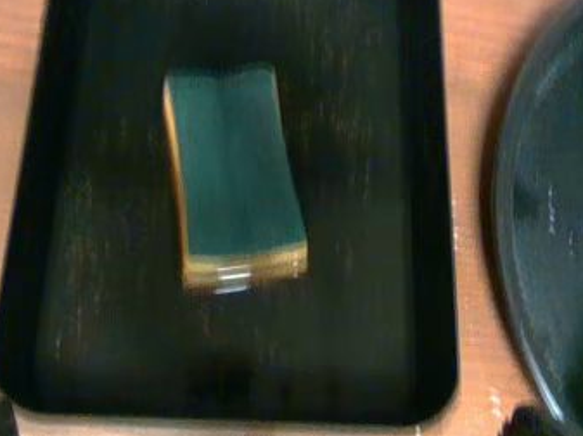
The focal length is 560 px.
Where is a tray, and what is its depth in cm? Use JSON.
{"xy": [554, 218], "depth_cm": 29.0}
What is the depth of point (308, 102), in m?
0.296
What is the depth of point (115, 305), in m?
0.263
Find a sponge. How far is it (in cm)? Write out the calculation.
Pixel: (236, 182)
Edge pixels: (223, 71), (248, 288)
Apparent size = √((248 - 223)² + (288 - 71)²) = 218 px
Real size ≈ 10.3 cm
Depth = focal length · real size / apparent size = 560 · 10.3 / 218 = 26.5 cm
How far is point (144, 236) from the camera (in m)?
0.272
